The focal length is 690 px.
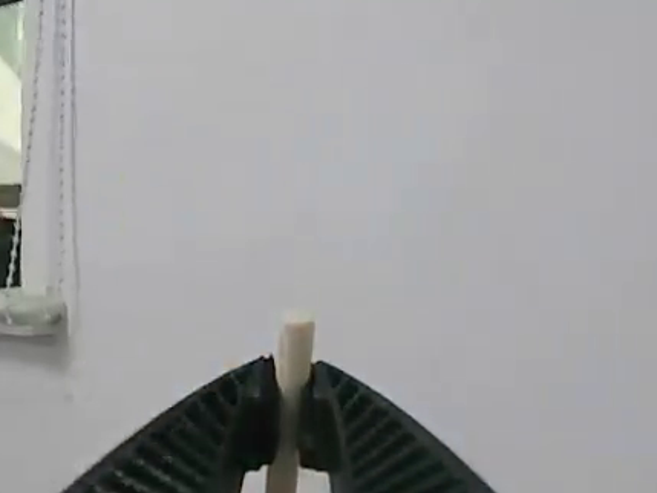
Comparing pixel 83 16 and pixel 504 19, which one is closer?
pixel 504 19

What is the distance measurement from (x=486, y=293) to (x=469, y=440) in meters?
0.095

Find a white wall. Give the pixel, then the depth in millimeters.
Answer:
[516,98], 409 millimeters

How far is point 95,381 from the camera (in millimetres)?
576

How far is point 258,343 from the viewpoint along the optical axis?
0.503 meters

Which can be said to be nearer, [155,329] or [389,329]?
[389,329]

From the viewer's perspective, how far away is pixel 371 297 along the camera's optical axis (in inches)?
18.16

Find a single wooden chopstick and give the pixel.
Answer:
(285, 450)

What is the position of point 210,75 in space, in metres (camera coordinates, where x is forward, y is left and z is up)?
(0.504, 0.086, 0.125)

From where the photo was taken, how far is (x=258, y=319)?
1.645 feet

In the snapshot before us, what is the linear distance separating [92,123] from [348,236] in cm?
24.1

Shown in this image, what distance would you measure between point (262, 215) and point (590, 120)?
22.6cm

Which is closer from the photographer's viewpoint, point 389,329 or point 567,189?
point 567,189

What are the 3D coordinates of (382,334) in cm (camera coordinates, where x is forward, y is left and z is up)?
(46.1, -3.6, -5.9)

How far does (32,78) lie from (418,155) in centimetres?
34.3

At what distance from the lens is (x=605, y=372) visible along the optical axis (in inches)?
15.86

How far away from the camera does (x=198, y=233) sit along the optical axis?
1.702 ft

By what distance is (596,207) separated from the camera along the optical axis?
0.395m

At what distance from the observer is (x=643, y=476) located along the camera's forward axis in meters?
0.399
